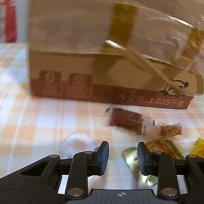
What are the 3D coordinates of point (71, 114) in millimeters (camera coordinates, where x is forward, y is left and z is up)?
(226, 45, -18)

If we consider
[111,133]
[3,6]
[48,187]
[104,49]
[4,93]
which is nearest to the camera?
[48,187]

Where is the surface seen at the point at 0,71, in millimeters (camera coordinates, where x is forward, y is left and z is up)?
(277, 212, 64)

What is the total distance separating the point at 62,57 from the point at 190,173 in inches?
7.35

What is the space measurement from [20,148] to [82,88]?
0.394ft

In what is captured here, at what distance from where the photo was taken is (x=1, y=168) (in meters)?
0.142

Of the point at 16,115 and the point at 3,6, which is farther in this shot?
the point at 3,6

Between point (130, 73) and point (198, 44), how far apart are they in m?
0.111

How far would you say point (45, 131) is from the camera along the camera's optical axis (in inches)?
7.71

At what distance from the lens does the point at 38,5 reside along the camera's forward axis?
0.147 meters

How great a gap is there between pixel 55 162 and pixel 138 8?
0.174 metres

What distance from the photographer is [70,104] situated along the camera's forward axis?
9.50 inches

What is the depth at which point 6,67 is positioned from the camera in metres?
0.291

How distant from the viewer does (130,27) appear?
0.569 ft

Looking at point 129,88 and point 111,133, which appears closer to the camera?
point 111,133

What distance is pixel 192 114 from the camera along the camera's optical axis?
27.7cm

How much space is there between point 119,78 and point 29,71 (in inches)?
5.08

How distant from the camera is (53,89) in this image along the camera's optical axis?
8.97 inches

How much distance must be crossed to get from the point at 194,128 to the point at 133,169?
0.150 m

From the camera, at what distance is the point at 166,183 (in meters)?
0.062

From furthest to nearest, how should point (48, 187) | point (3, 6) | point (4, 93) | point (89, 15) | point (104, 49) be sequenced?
1. point (3, 6)
2. point (4, 93)
3. point (104, 49)
4. point (89, 15)
5. point (48, 187)

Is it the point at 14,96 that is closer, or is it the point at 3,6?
the point at 14,96

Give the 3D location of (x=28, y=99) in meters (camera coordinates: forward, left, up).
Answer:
(0.233, 0.118, 0.005)
